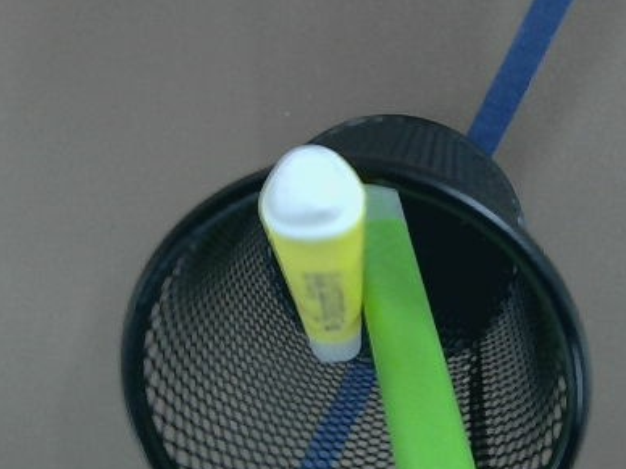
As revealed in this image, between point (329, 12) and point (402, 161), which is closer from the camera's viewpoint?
point (402, 161)

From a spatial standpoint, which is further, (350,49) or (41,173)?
(41,173)

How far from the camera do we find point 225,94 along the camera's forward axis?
23.0 centimetres

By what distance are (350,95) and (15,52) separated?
0.11 metres

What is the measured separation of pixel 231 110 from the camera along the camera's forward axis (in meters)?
0.23

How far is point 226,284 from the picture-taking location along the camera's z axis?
0.653 feet

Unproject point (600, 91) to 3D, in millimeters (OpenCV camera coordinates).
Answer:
(83, -42, 208)

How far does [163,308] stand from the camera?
0.16 m

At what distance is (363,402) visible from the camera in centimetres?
22.3

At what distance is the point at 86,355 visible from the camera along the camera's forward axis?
264mm

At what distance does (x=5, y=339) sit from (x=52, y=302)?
0.077 feet

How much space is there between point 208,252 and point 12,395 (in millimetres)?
140

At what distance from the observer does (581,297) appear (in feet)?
0.74

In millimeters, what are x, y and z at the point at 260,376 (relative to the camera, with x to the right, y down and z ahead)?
(-14, 38, 205)

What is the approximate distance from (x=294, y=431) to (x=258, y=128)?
0.298 feet

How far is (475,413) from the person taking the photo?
195 mm

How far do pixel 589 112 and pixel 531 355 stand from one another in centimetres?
8.0

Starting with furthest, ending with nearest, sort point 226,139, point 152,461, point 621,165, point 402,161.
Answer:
1. point 226,139
2. point 621,165
3. point 152,461
4. point 402,161

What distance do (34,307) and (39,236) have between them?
2.6 cm

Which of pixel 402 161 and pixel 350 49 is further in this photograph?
pixel 350 49

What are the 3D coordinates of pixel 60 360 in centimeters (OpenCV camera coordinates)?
(-8.6, 4.3, 26.7)

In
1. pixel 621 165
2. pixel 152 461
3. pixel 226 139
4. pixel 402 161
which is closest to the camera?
pixel 402 161

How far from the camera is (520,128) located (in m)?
0.21
